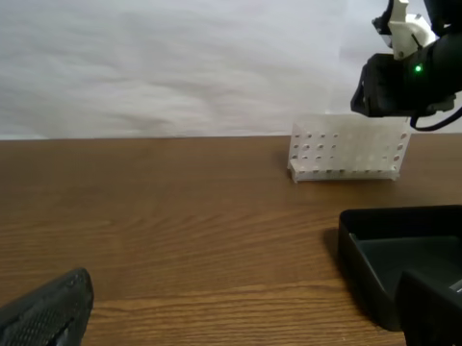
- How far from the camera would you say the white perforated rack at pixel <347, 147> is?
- 48.5 cm
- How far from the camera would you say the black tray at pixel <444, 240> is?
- 38.8 cm
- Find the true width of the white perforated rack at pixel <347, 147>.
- 10.4 cm
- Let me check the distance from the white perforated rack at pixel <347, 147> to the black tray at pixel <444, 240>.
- 18.1 cm
